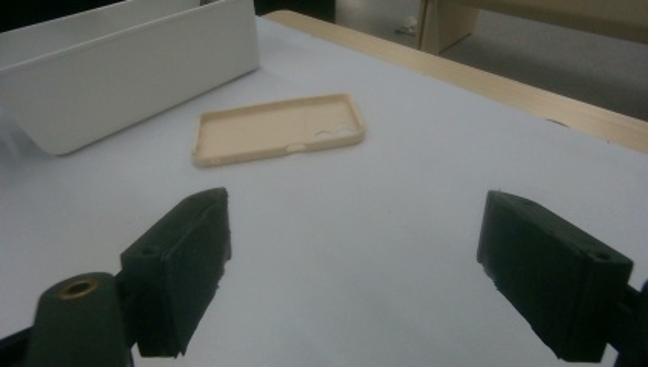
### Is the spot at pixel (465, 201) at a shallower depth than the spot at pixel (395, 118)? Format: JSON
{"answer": true}

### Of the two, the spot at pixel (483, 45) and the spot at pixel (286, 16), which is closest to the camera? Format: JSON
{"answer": "spot at pixel (286, 16)"}

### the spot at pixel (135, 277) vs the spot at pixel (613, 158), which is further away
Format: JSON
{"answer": "spot at pixel (613, 158)"}

